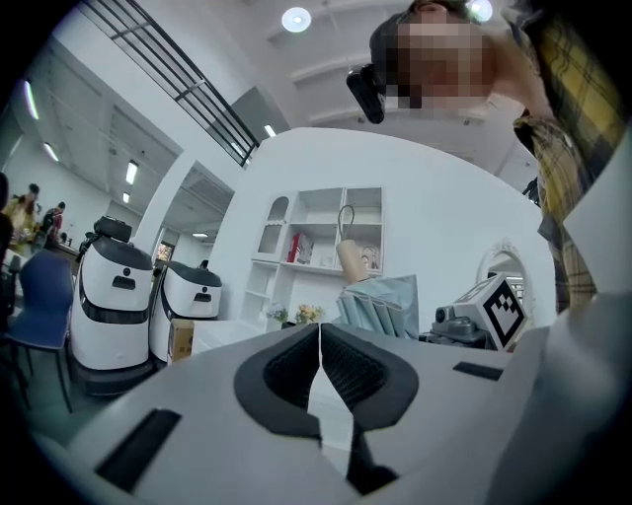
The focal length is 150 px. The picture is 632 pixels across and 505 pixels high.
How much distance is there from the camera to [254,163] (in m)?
2.226

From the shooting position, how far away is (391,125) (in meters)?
3.105

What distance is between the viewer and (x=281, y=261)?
1.035m

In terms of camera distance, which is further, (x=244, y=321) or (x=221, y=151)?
(x=221, y=151)

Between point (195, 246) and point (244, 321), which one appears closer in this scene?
point (244, 321)

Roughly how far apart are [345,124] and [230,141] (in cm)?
339.5

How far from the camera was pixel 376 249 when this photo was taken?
1.010m

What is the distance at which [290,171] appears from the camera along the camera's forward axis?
173.7 cm

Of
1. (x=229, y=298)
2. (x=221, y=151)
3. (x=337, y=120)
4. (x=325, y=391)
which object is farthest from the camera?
(x=337, y=120)

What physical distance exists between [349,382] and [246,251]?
168.5 centimetres

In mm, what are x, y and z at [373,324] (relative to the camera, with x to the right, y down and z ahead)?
(58, 74, 138)

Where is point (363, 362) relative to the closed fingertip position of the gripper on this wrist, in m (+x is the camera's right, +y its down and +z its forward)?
(0.015, 0.002, -0.047)

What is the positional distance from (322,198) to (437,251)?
99.0 centimetres

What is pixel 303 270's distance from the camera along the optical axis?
46.12 inches

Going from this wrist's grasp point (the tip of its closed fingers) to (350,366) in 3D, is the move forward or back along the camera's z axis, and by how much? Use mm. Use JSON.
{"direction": "back", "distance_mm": 39}

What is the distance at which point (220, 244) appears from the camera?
1.798 meters

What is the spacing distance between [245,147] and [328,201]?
7.881 ft

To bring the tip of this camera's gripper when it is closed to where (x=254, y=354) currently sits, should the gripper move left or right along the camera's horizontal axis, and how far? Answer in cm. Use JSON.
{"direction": "left", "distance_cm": 3.9}

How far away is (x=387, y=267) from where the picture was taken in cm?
99.6

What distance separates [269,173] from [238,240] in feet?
3.431

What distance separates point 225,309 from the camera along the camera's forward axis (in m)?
1.402

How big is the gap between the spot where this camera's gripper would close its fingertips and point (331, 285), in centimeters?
101.4

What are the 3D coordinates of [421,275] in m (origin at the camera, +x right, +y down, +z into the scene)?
(0.711, 0.160, 0.894)

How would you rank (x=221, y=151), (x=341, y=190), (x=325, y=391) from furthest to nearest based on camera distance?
(x=221, y=151) > (x=341, y=190) > (x=325, y=391)

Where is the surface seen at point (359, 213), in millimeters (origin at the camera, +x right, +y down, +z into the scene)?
(359, -326, 1201)

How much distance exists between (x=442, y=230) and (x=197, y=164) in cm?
282.4

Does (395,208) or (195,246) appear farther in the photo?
(195,246)
